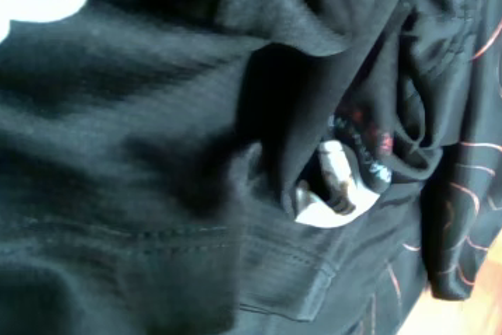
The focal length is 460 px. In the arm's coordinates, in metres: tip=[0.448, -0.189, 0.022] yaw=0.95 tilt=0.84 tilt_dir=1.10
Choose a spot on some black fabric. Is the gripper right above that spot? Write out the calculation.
Black fabric: pixel (87, 157)
Where the gripper would land: (245, 244)
Gap right in the picture ≈ -0.031 m
Gap up in the picture ≈ 0.031 m
Picture right, in the arm's axes = (cos(yaw), sin(yaw)) = (cos(0.95), sin(0.95)) = (0.582, 0.813)
Picture up, in the arm's axes = (-sin(yaw), cos(yaw)) = (-0.813, 0.582)
Move = gap right * picture right + gap up * picture up = -0.031 * (0.582, 0.813) + 0.031 * (-0.813, 0.582) = (-0.043, -0.007) m
Target = tip + move = (0.448, -0.189) + (-0.043, -0.007) = (0.405, -0.196) m
Distance to move = sqrt((-0.043)^2 + (-0.007)^2) = 0.044 m
Lined up (within 0.02 m)? 0.044 >= 0.02, so no
